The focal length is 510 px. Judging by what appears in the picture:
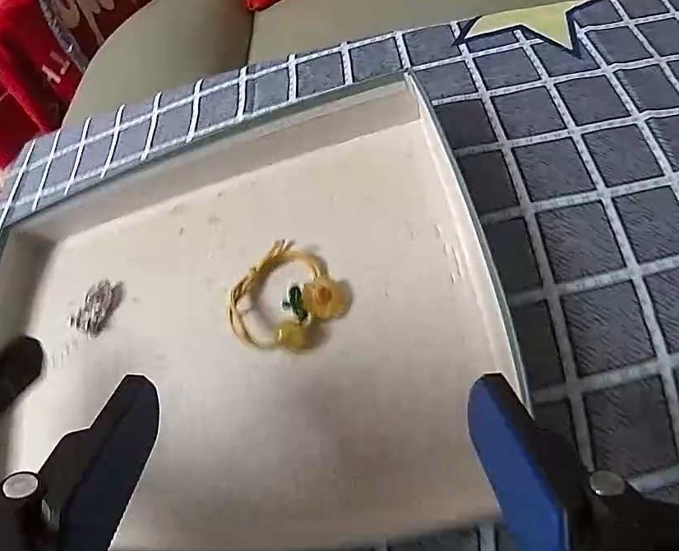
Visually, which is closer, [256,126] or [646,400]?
[646,400]

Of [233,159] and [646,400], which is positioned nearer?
[646,400]

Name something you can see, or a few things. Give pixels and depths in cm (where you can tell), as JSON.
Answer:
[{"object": "pink stone", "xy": [95, 309], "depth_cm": 26.1}, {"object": "cream tray", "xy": [455, 218]}]

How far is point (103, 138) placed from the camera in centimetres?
37.6

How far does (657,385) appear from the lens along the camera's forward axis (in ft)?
0.537

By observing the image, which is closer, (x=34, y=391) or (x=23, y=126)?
(x=34, y=391)

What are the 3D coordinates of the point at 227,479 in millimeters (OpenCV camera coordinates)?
(-46, 85, 195)

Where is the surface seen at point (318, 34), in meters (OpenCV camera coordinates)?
(-0.022, -0.280, 0.542)

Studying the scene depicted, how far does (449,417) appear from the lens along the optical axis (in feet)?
0.604

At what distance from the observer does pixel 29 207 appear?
1.205 feet

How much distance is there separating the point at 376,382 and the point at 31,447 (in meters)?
0.195

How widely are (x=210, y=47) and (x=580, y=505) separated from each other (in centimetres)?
62.2

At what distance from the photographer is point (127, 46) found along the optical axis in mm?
584

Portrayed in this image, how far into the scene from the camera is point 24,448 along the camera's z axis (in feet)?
0.766

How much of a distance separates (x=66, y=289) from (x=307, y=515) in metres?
0.210

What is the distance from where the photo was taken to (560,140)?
235 mm

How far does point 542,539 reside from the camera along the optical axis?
2.91 inches

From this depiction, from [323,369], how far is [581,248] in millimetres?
123
